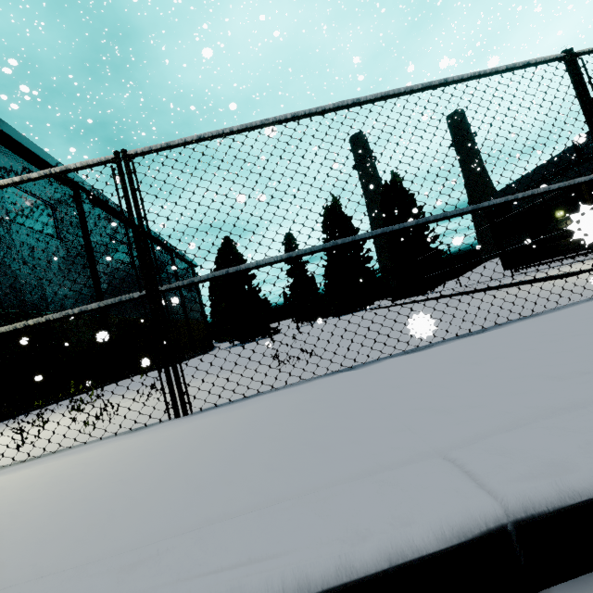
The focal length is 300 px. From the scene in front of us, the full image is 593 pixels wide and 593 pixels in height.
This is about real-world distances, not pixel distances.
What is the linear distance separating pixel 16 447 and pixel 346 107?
6.23m

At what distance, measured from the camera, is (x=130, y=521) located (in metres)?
1.30

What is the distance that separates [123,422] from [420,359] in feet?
11.7

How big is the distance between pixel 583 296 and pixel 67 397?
70.3 feet

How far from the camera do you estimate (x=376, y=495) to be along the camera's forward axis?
3.18 feet

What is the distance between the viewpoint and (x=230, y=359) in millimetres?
12719

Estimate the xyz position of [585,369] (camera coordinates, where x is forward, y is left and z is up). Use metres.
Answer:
(1.59, -1.55, -0.39)

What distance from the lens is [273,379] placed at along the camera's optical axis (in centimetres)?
384

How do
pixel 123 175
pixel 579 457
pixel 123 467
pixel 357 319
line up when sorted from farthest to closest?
1. pixel 357 319
2. pixel 123 175
3. pixel 123 467
4. pixel 579 457

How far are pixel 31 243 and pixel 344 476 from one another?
910 inches

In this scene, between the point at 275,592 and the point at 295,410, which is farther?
the point at 295,410

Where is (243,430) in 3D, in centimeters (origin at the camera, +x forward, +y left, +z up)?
(211, 38, -95)

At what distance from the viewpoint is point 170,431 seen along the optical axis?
8.77ft

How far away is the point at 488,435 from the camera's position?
3.93ft

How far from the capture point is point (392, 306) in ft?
69.3

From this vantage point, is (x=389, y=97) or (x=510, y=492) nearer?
(x=510, y=492)

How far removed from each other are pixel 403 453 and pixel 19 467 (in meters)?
3.60

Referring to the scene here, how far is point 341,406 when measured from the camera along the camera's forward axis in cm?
206

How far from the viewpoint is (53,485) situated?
2.05 m

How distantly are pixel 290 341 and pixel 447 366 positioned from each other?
11409 mm

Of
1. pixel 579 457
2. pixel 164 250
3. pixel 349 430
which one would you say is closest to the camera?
pixel 579 457

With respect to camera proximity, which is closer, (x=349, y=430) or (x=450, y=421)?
(x=450, y=421)

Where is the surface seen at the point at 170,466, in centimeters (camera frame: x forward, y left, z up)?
(180, 77, -103)
